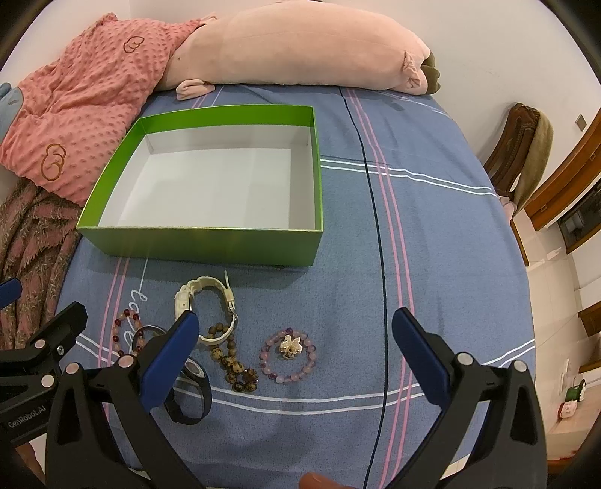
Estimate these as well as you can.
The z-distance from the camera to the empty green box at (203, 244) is 202 mm.
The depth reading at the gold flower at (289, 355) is 205 mm.
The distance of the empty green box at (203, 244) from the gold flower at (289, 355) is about 133 mm.
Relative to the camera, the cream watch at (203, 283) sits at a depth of 223 mm.
